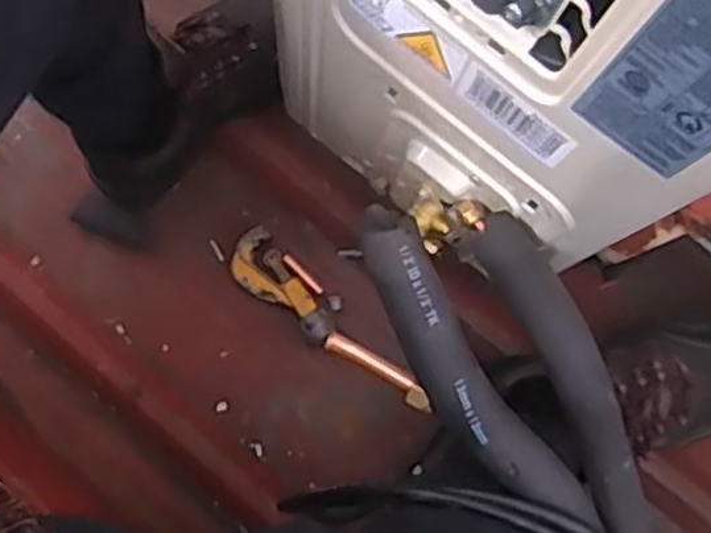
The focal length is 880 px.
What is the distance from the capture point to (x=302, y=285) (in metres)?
0.874

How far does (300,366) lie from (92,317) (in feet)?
0.696

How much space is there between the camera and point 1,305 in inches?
35.04

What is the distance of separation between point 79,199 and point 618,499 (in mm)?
597

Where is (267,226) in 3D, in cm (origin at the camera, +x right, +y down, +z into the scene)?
(-9.2, -4.2, 91.0)

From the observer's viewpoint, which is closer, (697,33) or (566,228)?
(697,33)

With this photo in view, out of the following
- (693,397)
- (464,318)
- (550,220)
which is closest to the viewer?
(550,220)

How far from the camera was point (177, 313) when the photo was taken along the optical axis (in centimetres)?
88.2

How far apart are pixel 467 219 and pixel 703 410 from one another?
0.338 metres

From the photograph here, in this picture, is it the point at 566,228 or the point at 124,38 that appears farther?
the point at 124,38

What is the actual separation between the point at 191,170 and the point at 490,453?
1.562 feet

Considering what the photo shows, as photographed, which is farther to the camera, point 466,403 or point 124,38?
point 124,38

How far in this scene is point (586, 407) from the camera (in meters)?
0.545

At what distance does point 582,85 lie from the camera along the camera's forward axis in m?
0.375

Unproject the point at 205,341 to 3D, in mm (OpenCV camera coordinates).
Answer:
(-150, 74, 876)

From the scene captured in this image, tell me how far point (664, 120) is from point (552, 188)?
0.138m

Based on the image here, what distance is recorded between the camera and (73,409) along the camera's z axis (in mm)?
849

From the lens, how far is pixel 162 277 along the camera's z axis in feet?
2.930

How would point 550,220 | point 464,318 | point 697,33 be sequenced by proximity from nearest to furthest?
point 697,33 → point 550,220 → point 464,318

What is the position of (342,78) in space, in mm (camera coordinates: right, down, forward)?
(-9, -123, 575)

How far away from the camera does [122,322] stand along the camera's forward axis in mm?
874

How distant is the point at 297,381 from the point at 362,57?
433 millimetres

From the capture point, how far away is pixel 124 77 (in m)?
0.679
